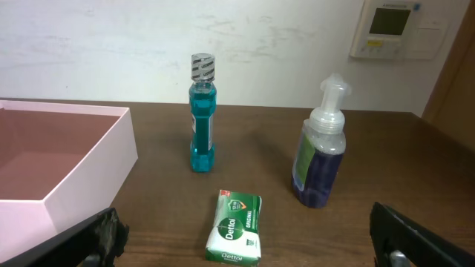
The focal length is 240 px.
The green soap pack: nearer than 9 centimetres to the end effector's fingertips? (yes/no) no
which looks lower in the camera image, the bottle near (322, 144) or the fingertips the fingertips
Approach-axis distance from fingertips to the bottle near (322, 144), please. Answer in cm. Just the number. 19.2
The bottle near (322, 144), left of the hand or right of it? right
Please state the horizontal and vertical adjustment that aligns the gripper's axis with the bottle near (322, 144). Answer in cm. 10.6 right, then 6.4 down
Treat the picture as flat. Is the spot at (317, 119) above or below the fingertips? above
